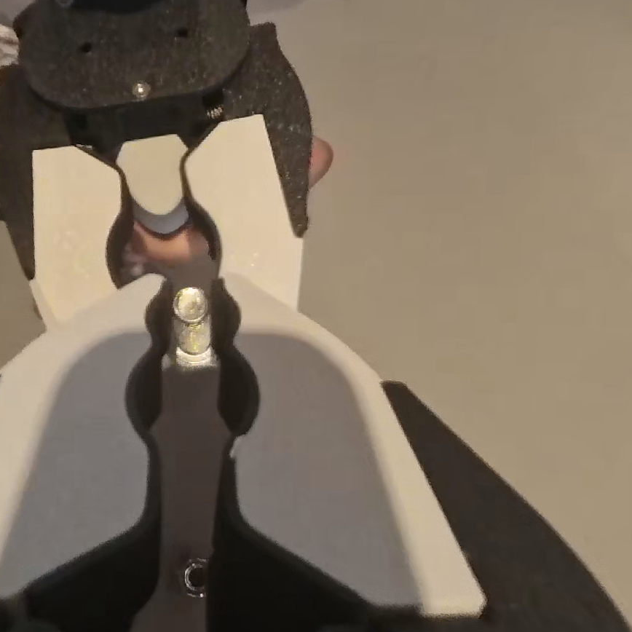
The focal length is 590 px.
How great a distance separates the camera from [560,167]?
389 millimetres

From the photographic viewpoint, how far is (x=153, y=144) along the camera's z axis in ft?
0.616

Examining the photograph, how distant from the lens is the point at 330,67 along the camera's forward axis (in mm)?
411

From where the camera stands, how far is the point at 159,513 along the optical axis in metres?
0.072
